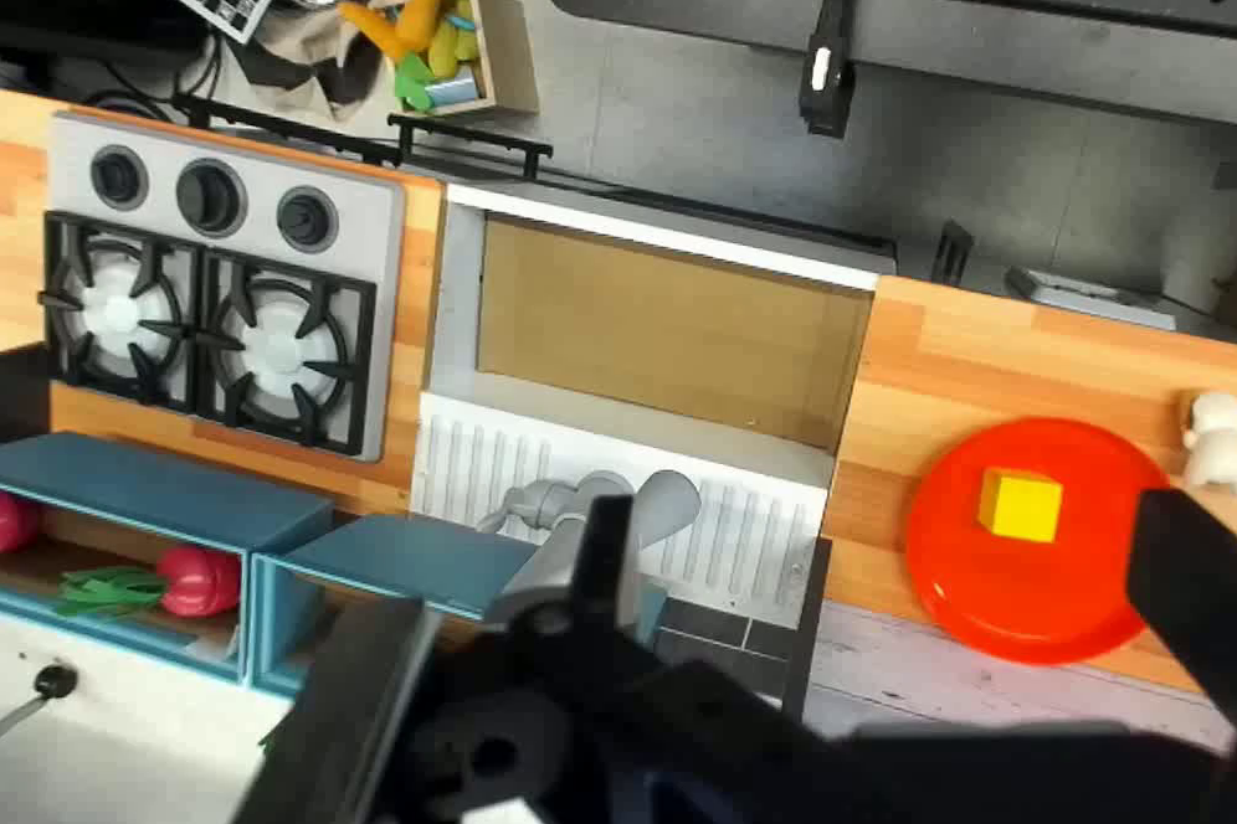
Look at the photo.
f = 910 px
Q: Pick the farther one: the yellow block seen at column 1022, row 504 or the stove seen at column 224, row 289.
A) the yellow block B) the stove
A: B
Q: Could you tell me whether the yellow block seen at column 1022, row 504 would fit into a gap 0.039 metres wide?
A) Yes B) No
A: B
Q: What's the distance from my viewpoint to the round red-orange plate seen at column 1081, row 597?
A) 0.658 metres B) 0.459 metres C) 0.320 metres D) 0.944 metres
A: A
